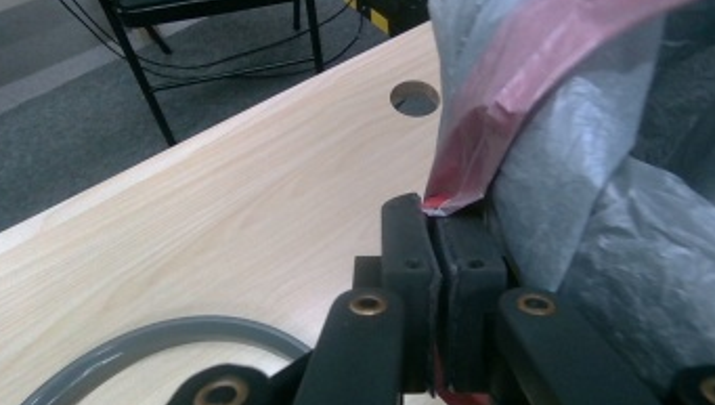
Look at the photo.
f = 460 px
<question>So which is further, the spot at pixel (160, 43) or the spot at pixel (556, 55)?
A. the spot at pixel (160, 43)
B. the spot at pixel (556, 55)</question>
<answer>A</answer>
<question>Find the distance between the spot at pixel (227, 114) and the camera.
A. 1.3 metres
B. 2.7 metres</question>
<answer>A</answer>
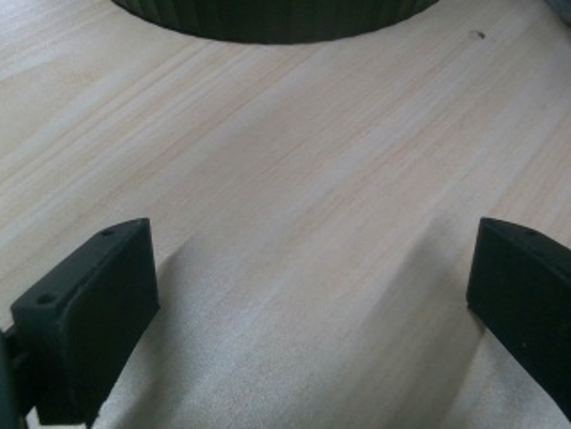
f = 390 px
<question>So which is further, the spot at pixel (173, 109) or the spot at pixel (166, 372)?
A. the spot at pixel (166, 372)
B. the spot at pixel (173, 109)</question>
<answer>B</answer>
<question>Find the distance between the spot at pixel (154, 240) and the camera. Round it.</question>
<answer>0.1 metres.</answer>
